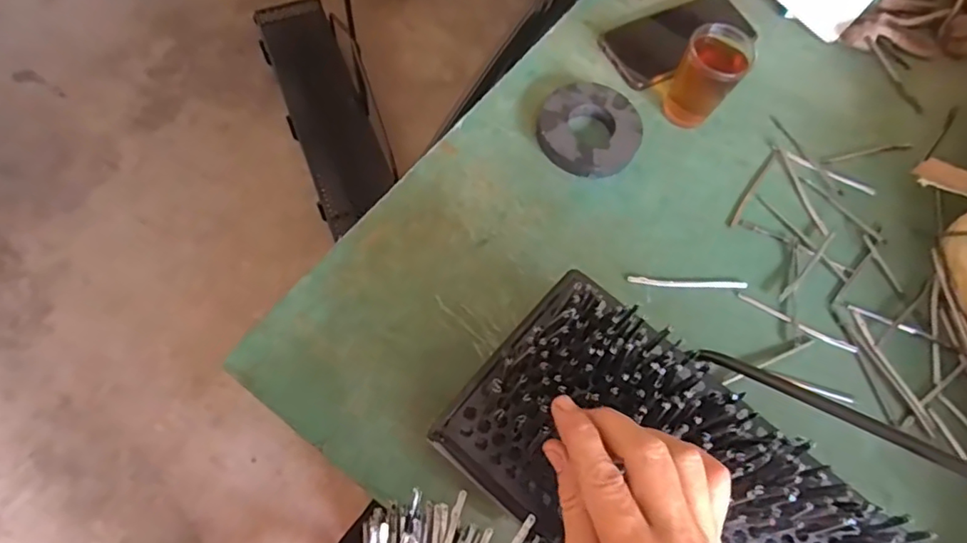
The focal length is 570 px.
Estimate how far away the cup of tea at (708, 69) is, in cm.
53.9
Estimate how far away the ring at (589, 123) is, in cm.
52.9
